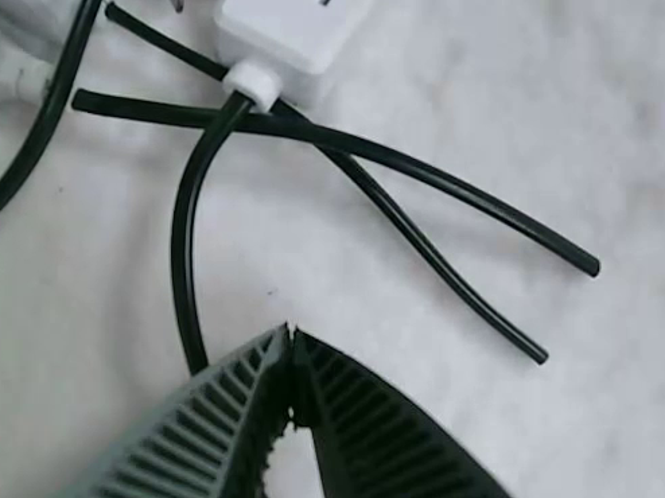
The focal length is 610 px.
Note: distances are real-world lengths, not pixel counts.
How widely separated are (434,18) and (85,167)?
0.313 ft

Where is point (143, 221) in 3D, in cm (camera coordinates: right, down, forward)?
(-4.6, -0.7, 14.8)

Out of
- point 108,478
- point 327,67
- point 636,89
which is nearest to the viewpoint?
point 108,478

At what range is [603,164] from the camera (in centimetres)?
14.8

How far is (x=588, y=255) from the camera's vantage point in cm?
14.1

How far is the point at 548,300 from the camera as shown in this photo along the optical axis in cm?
14.3

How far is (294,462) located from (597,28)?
0.422ft

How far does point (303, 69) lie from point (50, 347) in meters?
0.087

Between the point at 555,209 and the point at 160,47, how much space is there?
104 millimetres

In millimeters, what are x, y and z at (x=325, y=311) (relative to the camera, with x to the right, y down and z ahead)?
(-2, 15, 143)

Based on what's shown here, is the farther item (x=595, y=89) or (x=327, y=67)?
(x=595, y=89)

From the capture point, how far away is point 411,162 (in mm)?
139

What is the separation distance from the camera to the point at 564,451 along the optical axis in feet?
0.451

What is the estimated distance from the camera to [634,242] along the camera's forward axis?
14.5cm

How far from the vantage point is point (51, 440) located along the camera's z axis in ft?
0.458

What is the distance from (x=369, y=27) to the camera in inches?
6.08

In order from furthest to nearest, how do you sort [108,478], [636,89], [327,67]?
1. [636,89]
2. [327,67]
3. [108,478]

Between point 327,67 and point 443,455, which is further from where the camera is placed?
point 327,67

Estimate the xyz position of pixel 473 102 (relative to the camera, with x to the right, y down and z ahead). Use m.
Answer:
(0.035, -0.036, 0.151)

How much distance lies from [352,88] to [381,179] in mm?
25

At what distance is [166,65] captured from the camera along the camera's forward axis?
0.504 ft

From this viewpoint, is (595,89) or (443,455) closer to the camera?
(443,455)

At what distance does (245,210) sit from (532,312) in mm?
72
